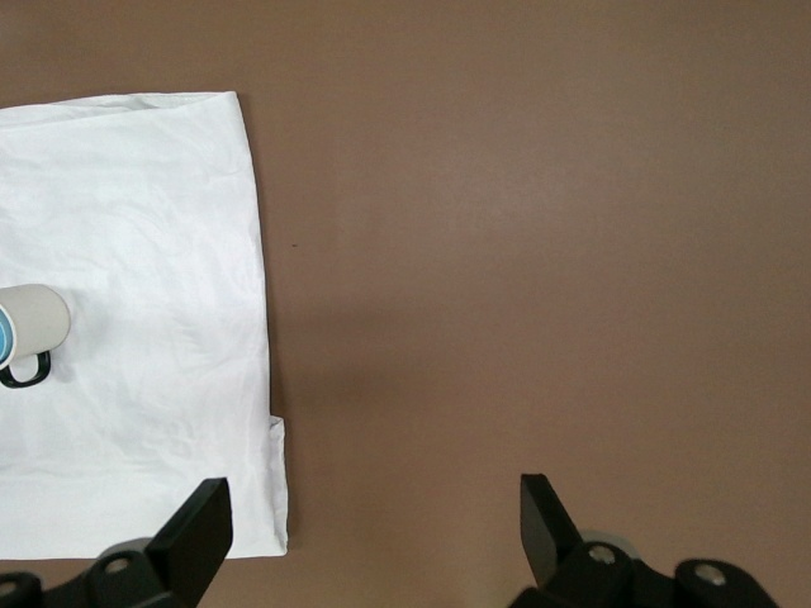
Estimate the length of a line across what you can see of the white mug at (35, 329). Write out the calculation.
Real span: about 12.5 cm
Edges: (35, 284), (35, 383)
Span in pixels = 383 - 284 = 99 px
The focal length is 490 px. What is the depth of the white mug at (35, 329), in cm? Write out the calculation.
Depth = focal length * real span / span in pixels = 490 * 12.5 / 99 = 61.9 cm
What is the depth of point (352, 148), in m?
0.598
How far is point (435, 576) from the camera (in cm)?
66.6
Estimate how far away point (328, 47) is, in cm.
58.4
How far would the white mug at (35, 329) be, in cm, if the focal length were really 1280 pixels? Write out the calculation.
Depth = focal length * real span / span in pixels = 1280 * 12.5 / 99 = 161.6 cm
